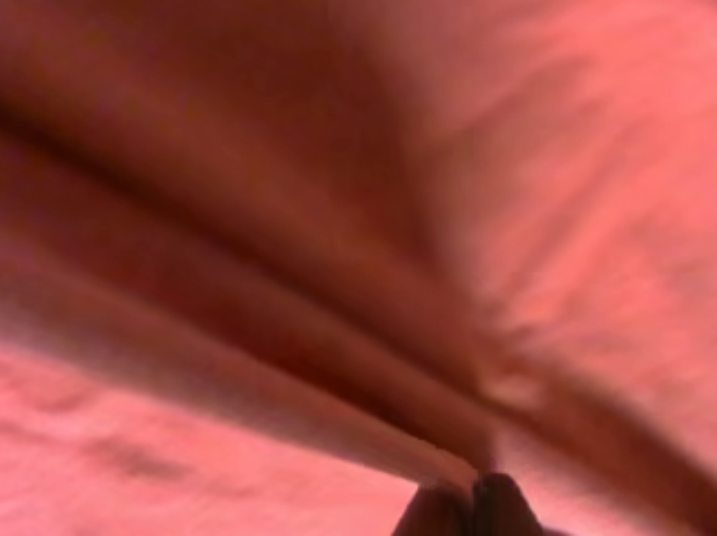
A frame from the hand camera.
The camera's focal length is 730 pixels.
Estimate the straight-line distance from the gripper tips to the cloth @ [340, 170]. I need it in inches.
1.8

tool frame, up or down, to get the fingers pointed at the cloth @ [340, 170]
up

